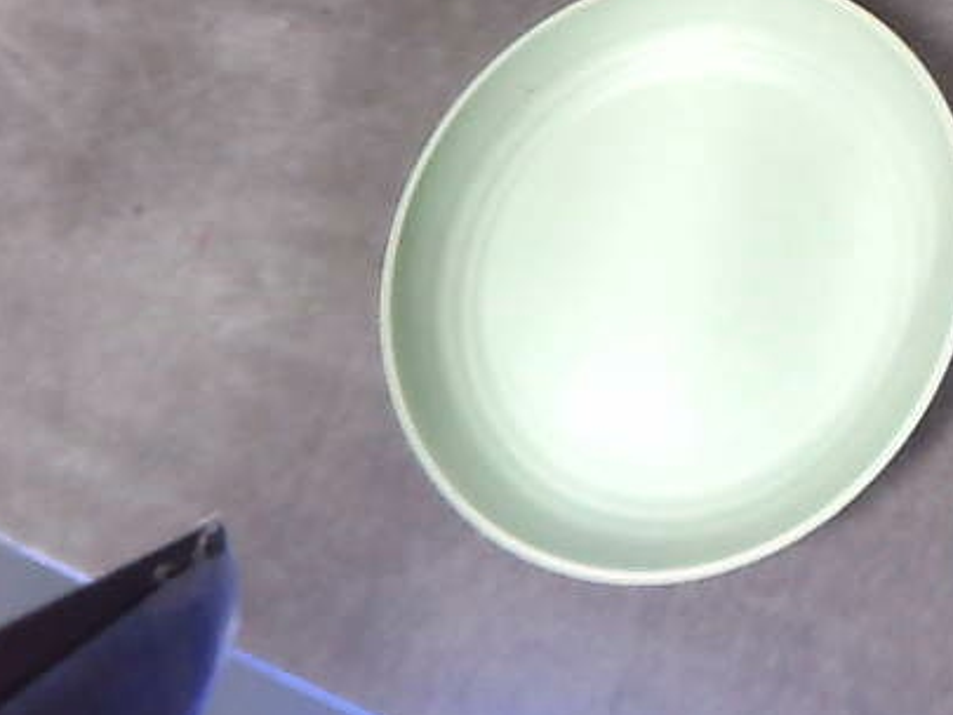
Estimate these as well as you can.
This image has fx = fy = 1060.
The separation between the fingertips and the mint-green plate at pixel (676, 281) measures 8.6 inches.
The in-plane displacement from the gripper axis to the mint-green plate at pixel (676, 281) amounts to 0.9 inches right and 1.2 inches down.
